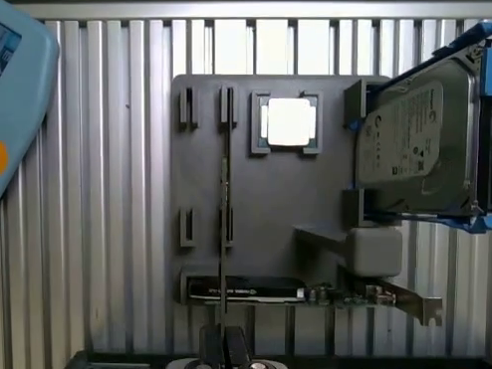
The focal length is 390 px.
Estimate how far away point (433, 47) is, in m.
0.371
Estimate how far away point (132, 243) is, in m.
0.381
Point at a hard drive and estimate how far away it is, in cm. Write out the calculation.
Location: (429, 135)
Opposite edges: (428, 214), (432, 60)
Size in pixels = √((432 - 428)² + (214 - 60)²) = 154 px
True size ≈ 10.2 cm
Depth = focal length · true size / size in pixels = 390 · 10.2 / 154 = 25.8 cm
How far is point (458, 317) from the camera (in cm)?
38.4
